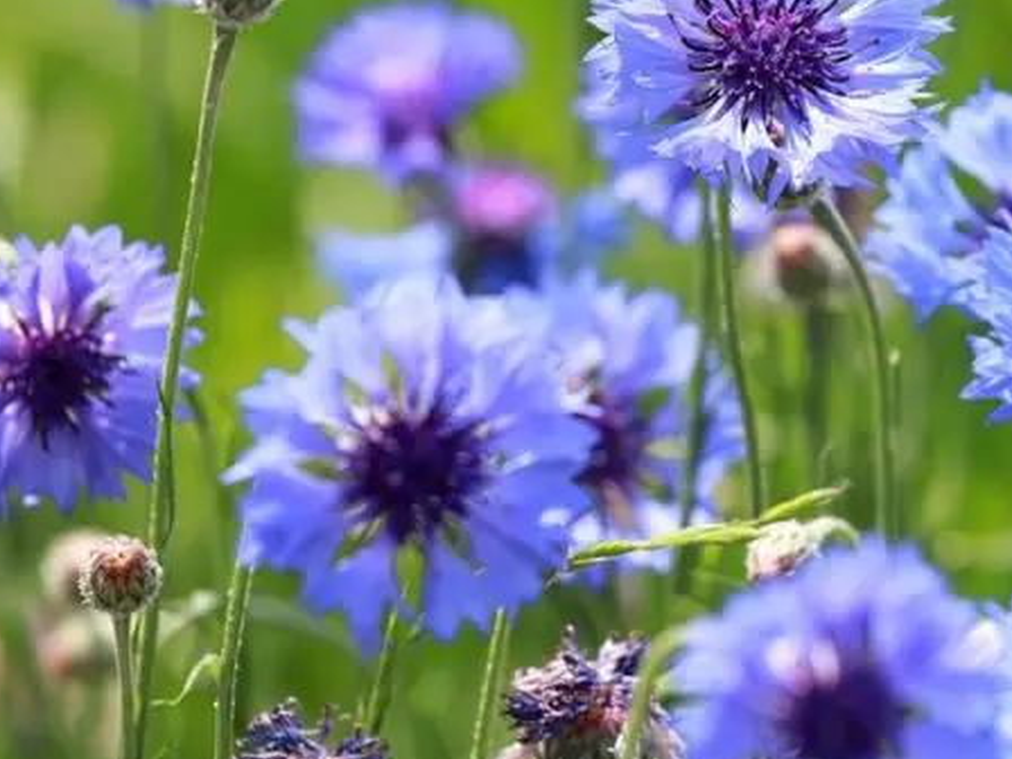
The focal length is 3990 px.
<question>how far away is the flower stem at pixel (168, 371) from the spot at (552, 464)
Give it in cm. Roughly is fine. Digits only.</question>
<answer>5</answer>
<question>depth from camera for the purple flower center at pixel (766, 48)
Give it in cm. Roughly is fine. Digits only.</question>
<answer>46</answer>
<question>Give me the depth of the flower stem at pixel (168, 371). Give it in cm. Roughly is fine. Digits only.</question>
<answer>45</answer>
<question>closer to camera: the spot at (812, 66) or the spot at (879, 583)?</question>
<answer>spot at (879, 583)</answer>
